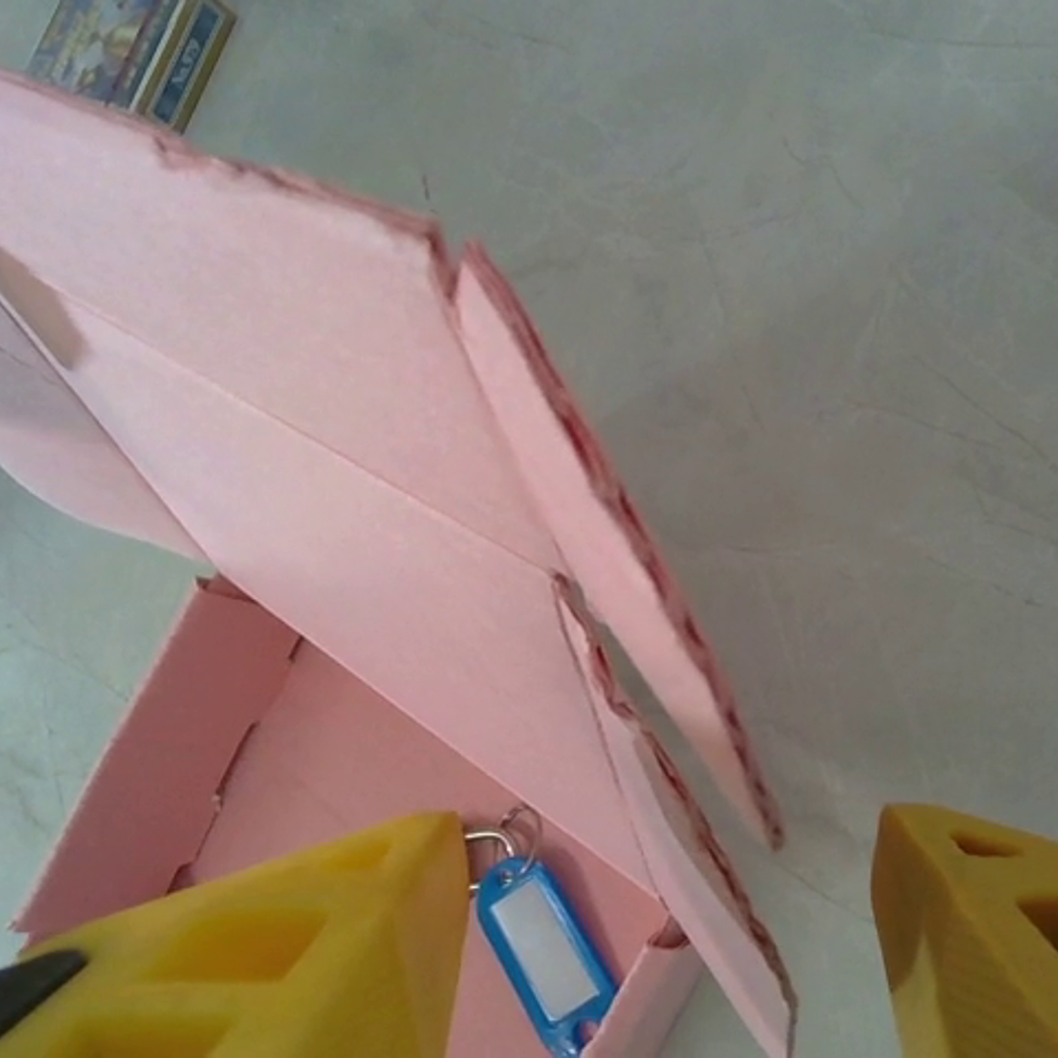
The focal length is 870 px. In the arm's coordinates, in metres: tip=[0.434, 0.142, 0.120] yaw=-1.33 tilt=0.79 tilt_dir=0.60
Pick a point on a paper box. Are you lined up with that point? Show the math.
Paper box: at (298, 397)
Where the gripper would land if lowered vertically: (830, 813)
Gap right in the image ≈ -0.028 m
Gap up in the image ≈ 0.045 m
Image right, in the arm's axes = (cos(yaw), sin(yaw)) = (cos(-1.33), sin(-1.33)) = (0.238, -0.971)
Image up, in the arm's axes = (-sin(yaw), cos(yaw)) = (0.971, 0.238)
Move = gap right · image right + gap up · image up = -0.028 · (0.238, -0.971) + 0.045 · (0.971, 0.238) = (0.037, 0.038) m
New position = tip + move = (0.434, 0.142) + (0.037, 0.038) = (0.471, 0.180) m
Length of the move = √(0.037² + 0.038²) = 0.053 m
Lined up (within 0.02 m)? 0.053 ≥ 0.02, so no
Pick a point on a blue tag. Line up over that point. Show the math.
Blue tag: at (558, 975)
Where the gripper would land if lowered vertically: (830, 813)
Gap right in the image ≈ -0.065 m
Gap up in the image ≈ -0.037 m
Image right, in the arm's axes = (cos(yaw), sin(yaw)) = (cos(-1.33), sin(-1.33)) = (0.238, -0.971)
Image up, in the arm's axes = (-sin(yaw), cos(yaw)) = (0.971, 0.238)
Move = gap right · image right + gap up · image up = -0.065 · (0.238, -0.971) + (-0.037) · (0.971, 0.238) = (-0.051, 0.054) m
New position = tip + move = (0.434, 0.142) + (-0.051, 0.054) = (0.383, 0.196) m
Length of the move = √((-0.051)² + 0.054²) = 0.074 m
Already lined up (within 0.02 m)? 0.074 ≥ 0.02, so no
